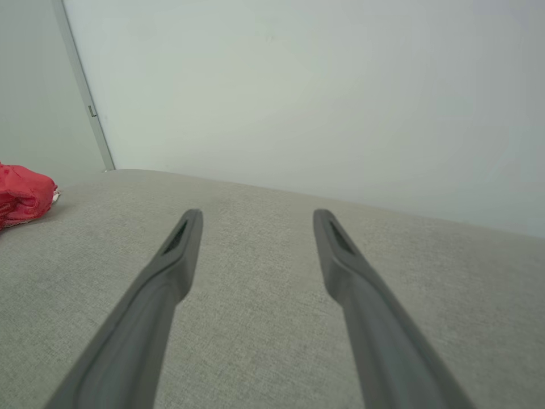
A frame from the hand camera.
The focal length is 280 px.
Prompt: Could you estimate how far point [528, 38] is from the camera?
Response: That's 40 cm.

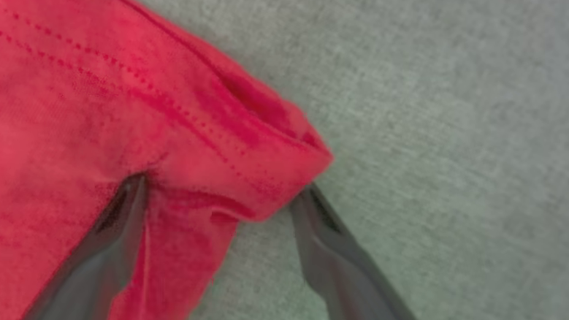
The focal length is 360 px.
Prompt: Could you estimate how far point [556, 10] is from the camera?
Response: That's 9 cm.

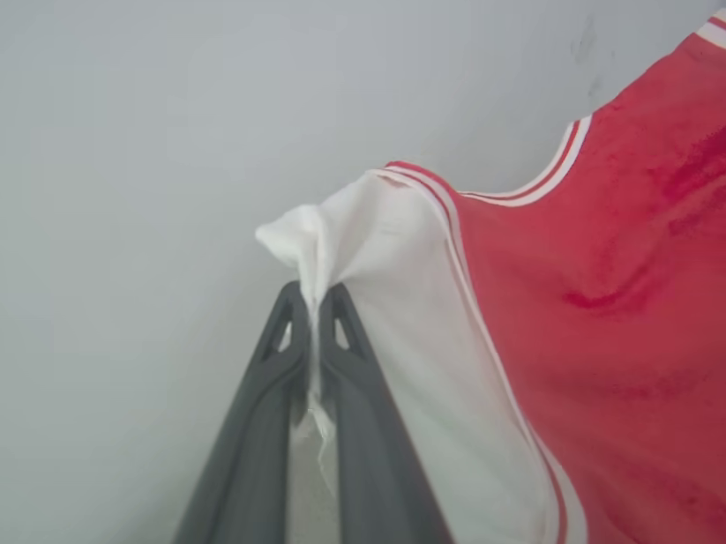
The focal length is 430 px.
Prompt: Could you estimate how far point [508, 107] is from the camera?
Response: That's 60 cm.

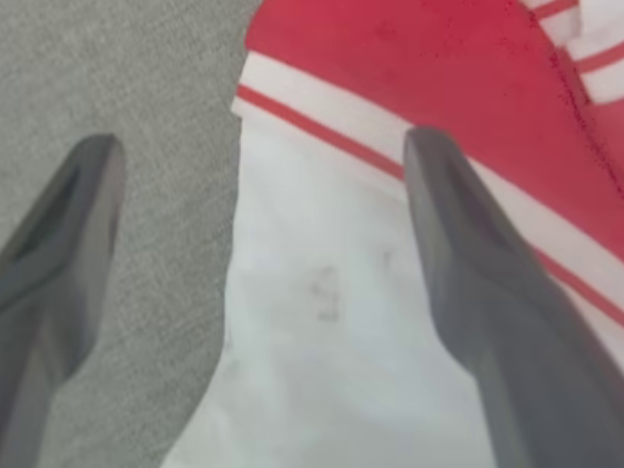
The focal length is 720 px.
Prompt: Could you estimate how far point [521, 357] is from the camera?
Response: That's 7 cm.

